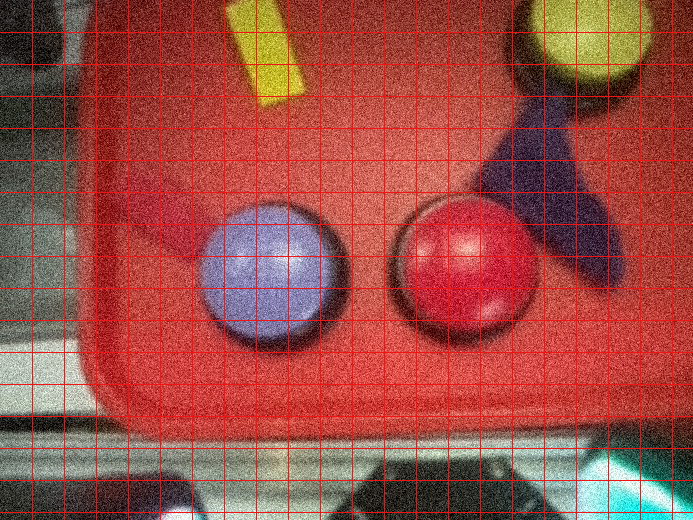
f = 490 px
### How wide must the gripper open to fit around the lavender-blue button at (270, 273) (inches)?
2.9

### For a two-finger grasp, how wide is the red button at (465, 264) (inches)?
3.3

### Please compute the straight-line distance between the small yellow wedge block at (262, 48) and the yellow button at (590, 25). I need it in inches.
7.6

